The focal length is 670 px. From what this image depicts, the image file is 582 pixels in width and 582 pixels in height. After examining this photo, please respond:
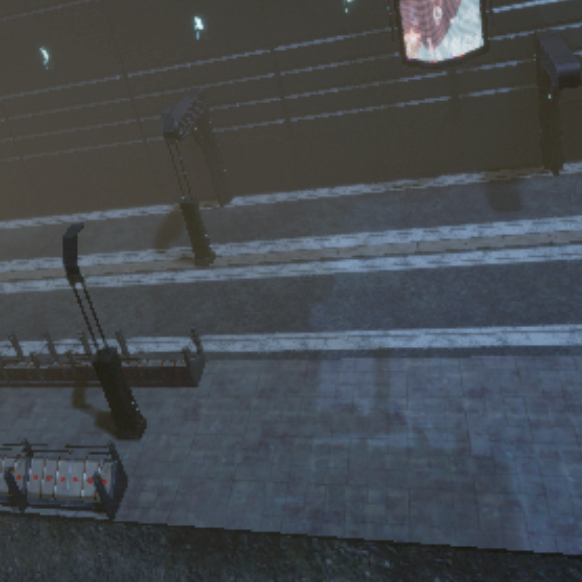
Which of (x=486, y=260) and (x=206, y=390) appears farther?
(x=486, y=260)

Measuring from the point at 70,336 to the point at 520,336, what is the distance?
13145 millimetres

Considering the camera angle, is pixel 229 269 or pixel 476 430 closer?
pixel 476 430

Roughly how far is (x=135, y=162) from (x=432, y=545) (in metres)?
18.5

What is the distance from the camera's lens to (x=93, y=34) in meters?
23.9

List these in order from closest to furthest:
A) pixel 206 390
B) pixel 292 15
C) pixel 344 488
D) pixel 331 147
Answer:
1. pixel 344 488
2. pixel 206 390
3. pixel 292 15
4. pixel 331 147

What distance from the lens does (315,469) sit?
52.6ft

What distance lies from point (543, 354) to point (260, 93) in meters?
13.0

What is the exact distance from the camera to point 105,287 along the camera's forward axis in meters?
23.5

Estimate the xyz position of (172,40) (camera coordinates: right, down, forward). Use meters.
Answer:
(-4.44, -9.44, 23.66)

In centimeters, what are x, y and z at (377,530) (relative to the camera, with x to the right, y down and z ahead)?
(153, 442, 1468)

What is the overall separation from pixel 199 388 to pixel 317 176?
36.2ft

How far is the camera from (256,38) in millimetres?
23255

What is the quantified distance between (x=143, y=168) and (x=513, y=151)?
562 inches

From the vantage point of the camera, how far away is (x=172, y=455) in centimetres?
1698

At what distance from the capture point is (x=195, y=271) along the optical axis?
2343cm

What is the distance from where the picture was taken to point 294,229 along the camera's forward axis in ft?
80.2

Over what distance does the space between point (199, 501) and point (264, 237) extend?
10.7 m

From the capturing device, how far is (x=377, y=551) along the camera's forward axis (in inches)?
575

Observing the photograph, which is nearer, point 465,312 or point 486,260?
point 465,312

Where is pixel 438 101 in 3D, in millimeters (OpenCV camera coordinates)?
(5128, -6794, 23742)

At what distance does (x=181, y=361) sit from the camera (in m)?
18.8

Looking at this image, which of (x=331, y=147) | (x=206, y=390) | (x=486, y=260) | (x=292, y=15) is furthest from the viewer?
(x=331, y=147)
